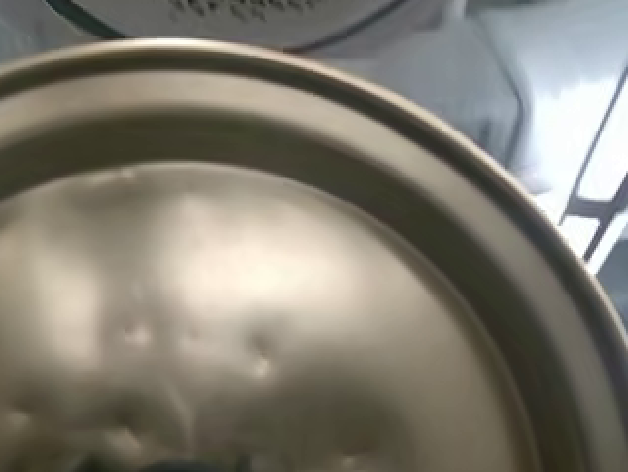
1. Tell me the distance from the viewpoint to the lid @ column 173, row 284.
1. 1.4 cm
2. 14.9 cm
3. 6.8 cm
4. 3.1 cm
2. 14.9 cm
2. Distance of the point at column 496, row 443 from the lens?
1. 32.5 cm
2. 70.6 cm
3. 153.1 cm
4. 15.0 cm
4. 15.0 cm
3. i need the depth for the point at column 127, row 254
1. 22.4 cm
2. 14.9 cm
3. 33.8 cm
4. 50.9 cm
2. 14.9 cm
